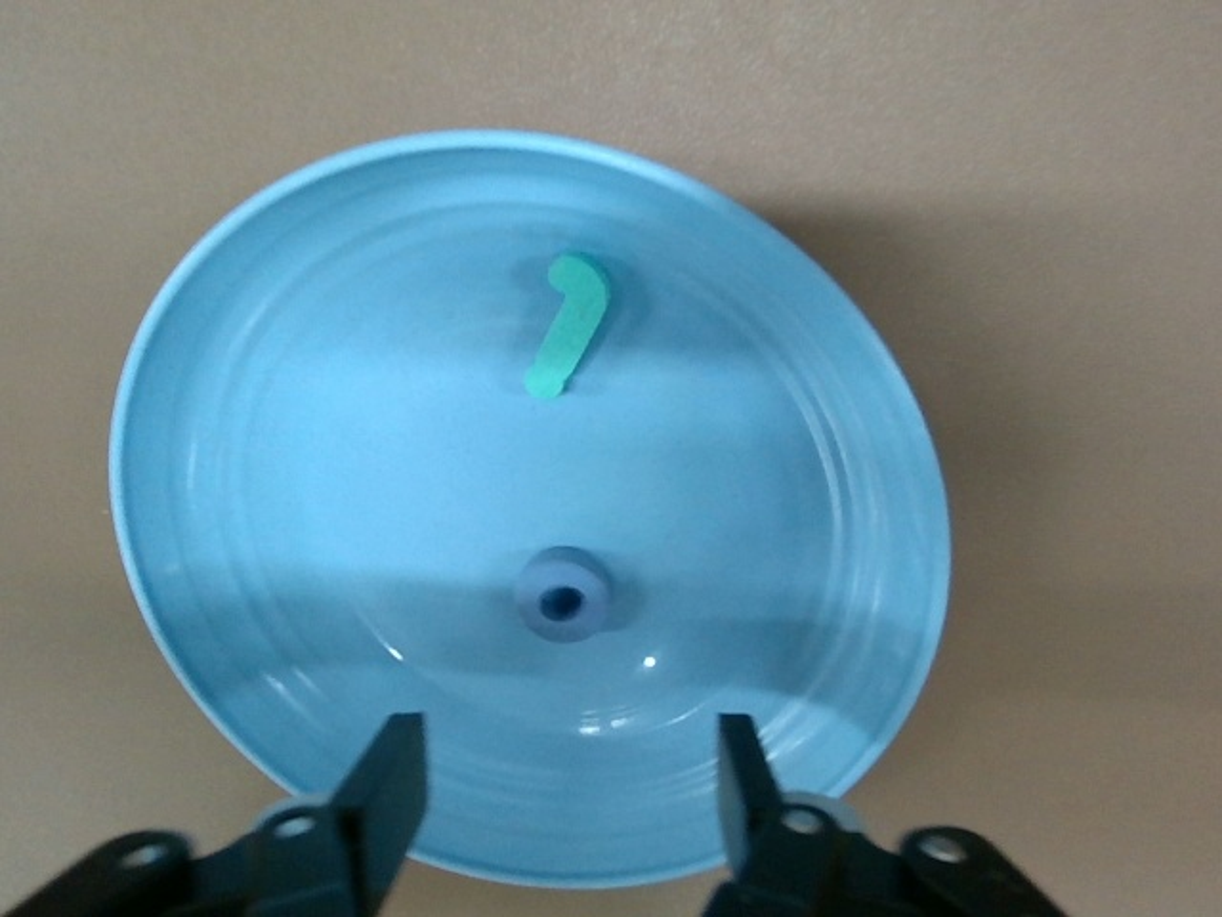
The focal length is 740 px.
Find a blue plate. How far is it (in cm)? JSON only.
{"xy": [287, 497], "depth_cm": 19.0}
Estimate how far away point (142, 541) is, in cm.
18.3
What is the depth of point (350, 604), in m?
0.201
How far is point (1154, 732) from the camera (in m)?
0.199
